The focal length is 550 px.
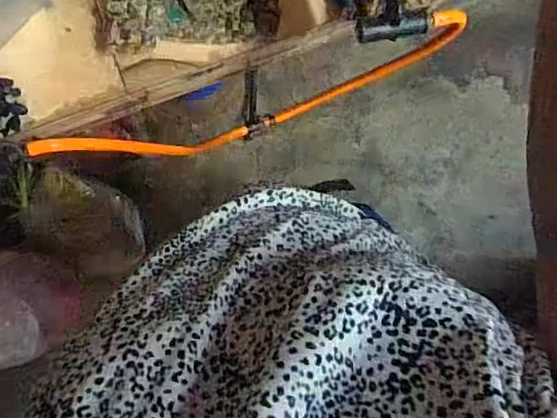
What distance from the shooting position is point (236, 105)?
1.37m

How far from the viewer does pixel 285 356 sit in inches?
10.89

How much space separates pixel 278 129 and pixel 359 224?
0.97 m

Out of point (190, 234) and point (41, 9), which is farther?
point (41, 9)

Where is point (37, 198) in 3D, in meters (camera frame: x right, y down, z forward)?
(-0.450, -0.020, 1.003)

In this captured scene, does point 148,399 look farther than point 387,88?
No

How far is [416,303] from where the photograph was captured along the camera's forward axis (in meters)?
0.30

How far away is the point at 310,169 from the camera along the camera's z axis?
4.539 ft

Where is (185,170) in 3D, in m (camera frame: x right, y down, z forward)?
(-0.233, -0.098, 1.354)

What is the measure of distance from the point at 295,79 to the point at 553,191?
1116 millimetres

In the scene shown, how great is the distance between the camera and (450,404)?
0.832 feet

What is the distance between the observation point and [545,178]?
0.39 meters

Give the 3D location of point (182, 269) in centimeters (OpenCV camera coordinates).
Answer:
(-6.8, 4.2, 38.3)

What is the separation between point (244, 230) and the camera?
41.6cm

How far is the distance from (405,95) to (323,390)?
50.73 inches

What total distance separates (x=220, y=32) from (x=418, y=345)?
46.4cm

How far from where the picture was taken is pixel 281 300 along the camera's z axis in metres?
0.33

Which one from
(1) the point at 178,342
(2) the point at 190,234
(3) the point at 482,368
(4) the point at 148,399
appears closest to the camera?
(3) the point at 482,368

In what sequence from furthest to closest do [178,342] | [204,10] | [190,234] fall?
[204,10] > [190,234] > [178,342]

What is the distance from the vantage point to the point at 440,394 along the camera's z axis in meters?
0.26

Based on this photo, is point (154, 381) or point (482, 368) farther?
point (154, 381)

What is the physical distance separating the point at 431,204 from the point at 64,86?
1.06 m

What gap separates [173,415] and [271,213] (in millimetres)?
192
